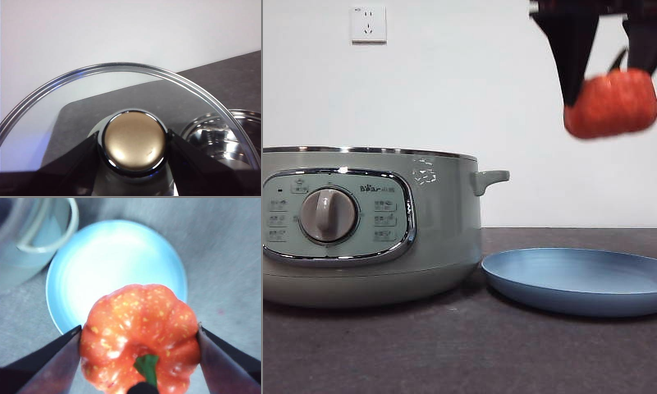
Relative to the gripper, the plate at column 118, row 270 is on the left.
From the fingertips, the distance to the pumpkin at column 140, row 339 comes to 2.9 centimetres.
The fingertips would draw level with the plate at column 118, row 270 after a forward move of 18.6 centimetres.
